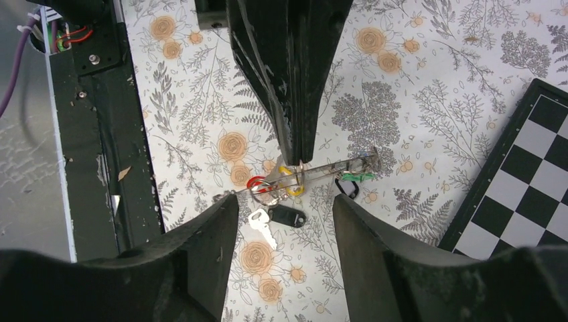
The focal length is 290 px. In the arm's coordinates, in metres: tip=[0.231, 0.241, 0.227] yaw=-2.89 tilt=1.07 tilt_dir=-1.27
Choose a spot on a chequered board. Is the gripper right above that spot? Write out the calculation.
Chequered board: pixel (512, 215)
Spot straight below the gripper: (302, 211)
Offset right in the image ≈ 0.238 m
Offset up in the image ≈ -0.005 m
Image right, in the arm's axes = (cos(yaw), sin(yaw)) = (cos(-2.89), sin(-2.89)) = (-0.969, -0.249)
Image up, in the arm's axes = (-sin(yaw), cos(yaw)) = (0.249, -0.969)
Move = offset right × image right + offset up × image up = 0.238 × (-0.969, -0.249) + (-0.005) × (0.249, -0.969) = (-0.232, -0.054) m
Goal = tip + move = (0.231, 0.241) + (-0.232, -0.054) = (-0.001, 0.187) m
Length of the move = √((-0.232)² + (-0.054)²) = 0.238 m
Lined up (within 0.02 m)? 0.238 ≥ 0.02, so no
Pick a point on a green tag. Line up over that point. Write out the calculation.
Green tag: pixel (347, 177)
Spot straight below the gripper: (302, 211)
Offset right in the image ≈ 0.058 m
Offset up in the image ≈ 0.043 m
Image right, in the arm's axes = (cos(yaw), sin(yaw)) = (cos(-2.89), sin(-2.89)) = (-0.969, -0.249)
Image up, in the arm's axes = (-sin(yaw), cos(yaw)) = (0.249, -0.969)
Move = offset right × image right + offset up × image up = 0.058 × (-0.969, -0.249) + 0.043 × (0.249, -0.969) = (-0.045, -0.056) m
Goal = tip + move = (0.231, 0.241) + (-0.045, -0.056) = (0.186, 0.185) m
Length of the move = √((-0.045)² + (-0.056)²) = 0.072 m
Lined up before the move (within 0.02 m)? 0.072 ≥ 0.02, so no
